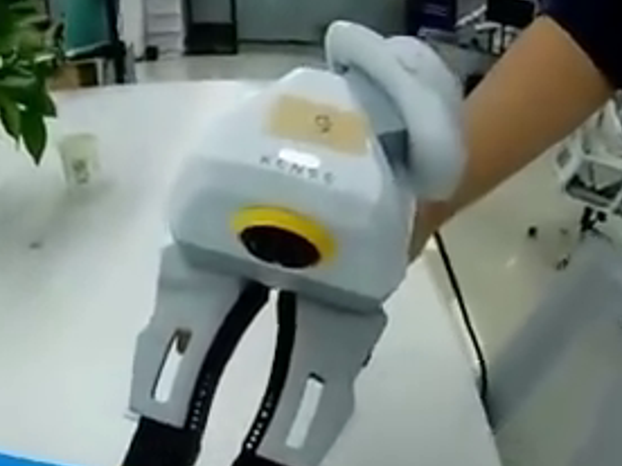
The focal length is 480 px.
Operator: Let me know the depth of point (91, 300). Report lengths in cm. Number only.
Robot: 43.9
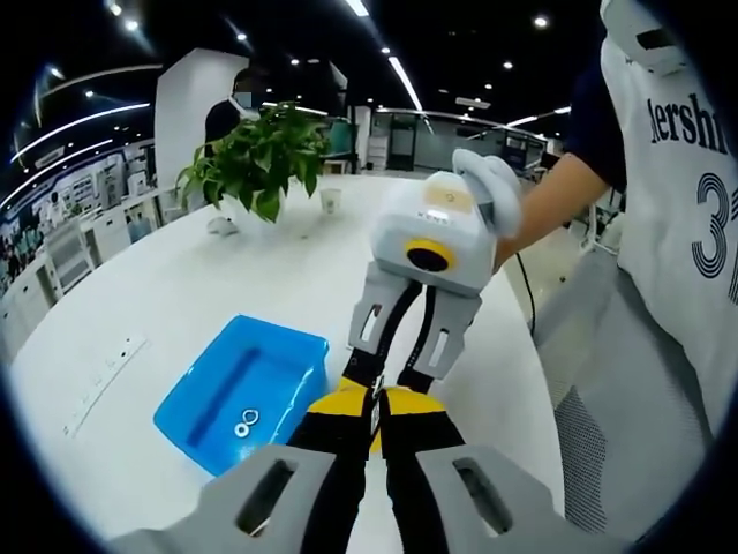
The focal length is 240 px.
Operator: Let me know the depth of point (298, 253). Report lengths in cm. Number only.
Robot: 51.1
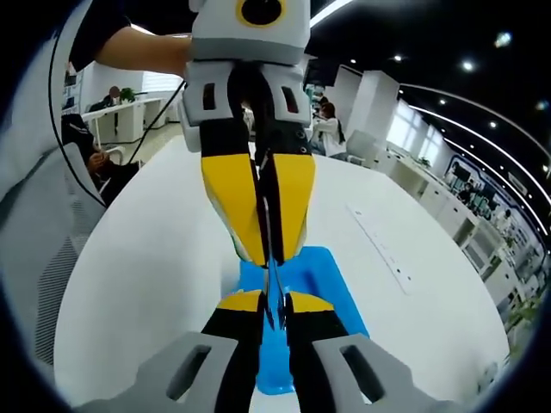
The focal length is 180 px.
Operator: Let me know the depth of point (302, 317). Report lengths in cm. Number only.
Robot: 7.5
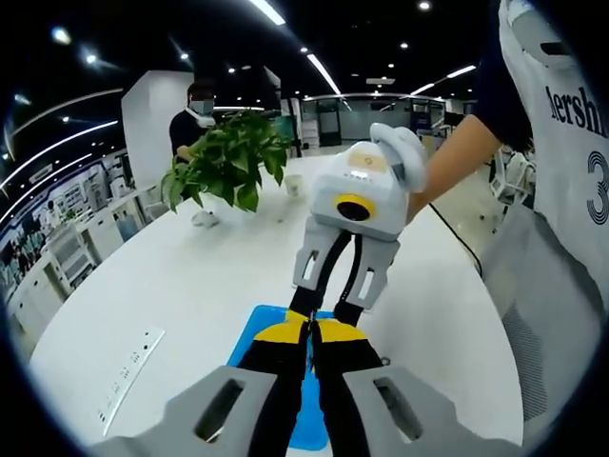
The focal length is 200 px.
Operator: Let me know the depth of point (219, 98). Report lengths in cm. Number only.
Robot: 407.6
